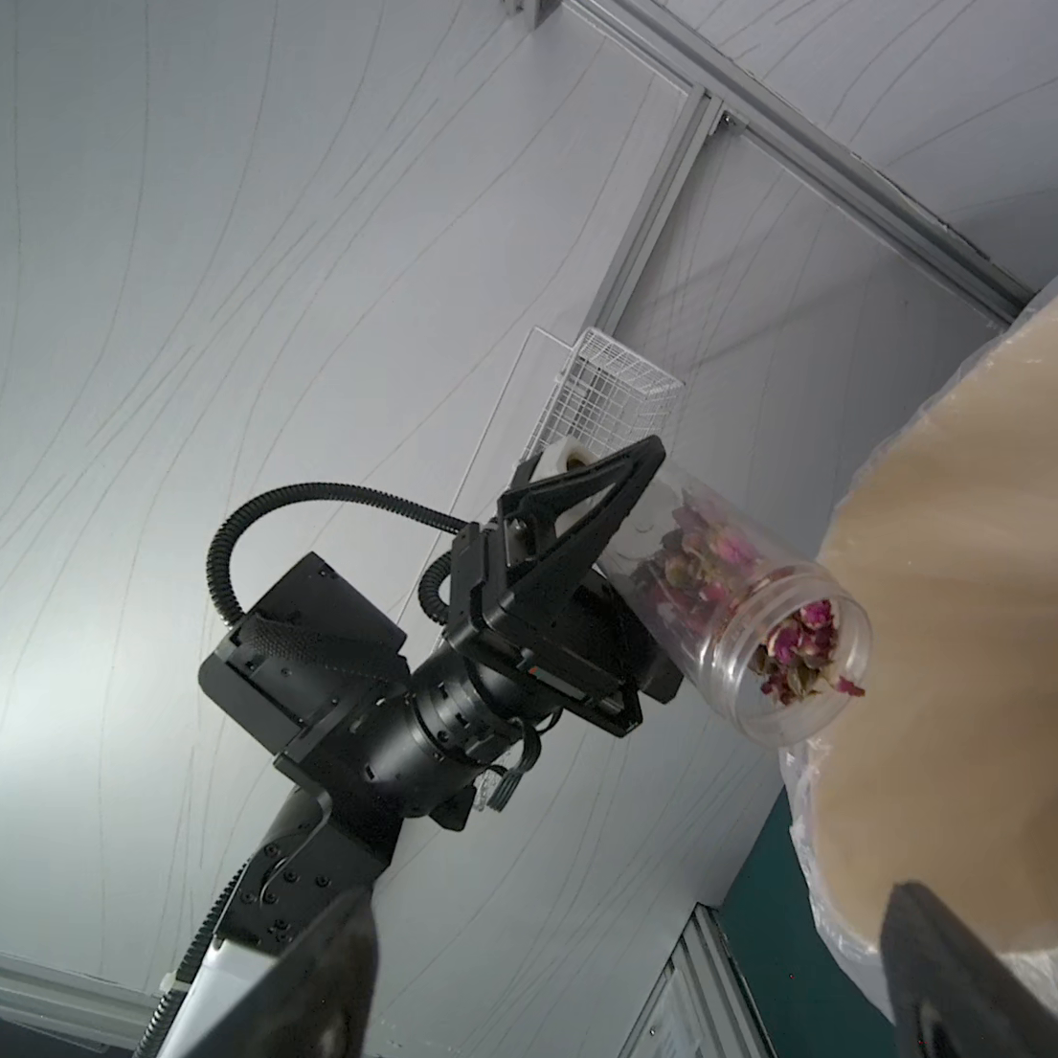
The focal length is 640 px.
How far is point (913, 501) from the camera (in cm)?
30.6
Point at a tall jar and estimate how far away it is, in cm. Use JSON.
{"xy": [764, 632], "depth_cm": 21.2}
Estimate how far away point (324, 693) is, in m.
0.29
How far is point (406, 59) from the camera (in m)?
0.59
